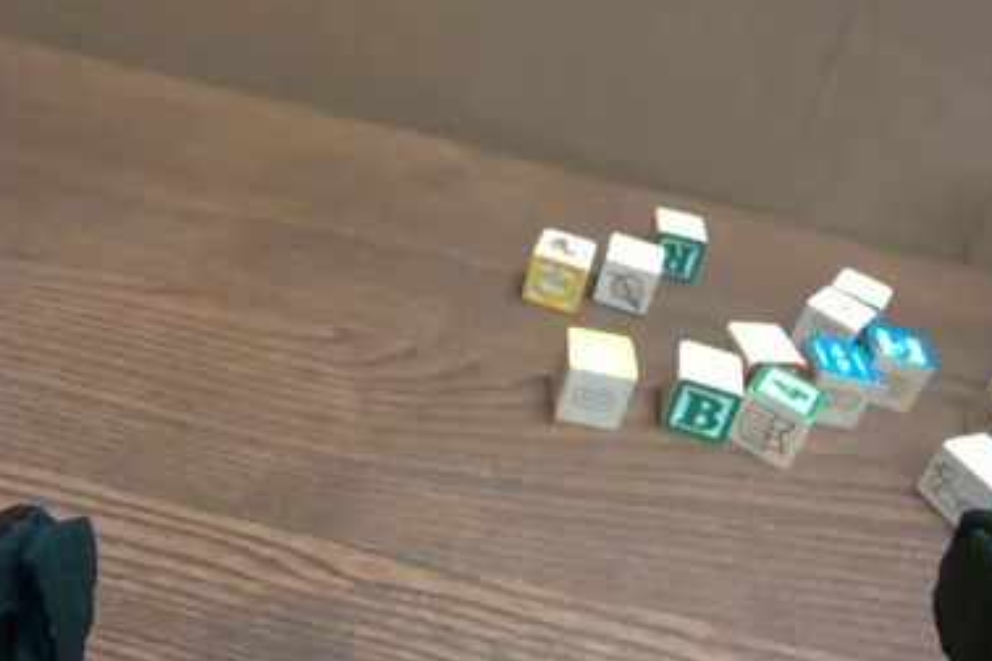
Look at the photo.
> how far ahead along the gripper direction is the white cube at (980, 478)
around 21.2 centimeters
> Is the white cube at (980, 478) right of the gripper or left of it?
right
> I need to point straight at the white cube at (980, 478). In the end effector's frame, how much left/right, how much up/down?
right by 21.1 centimeters, down by 17.1 centimeters
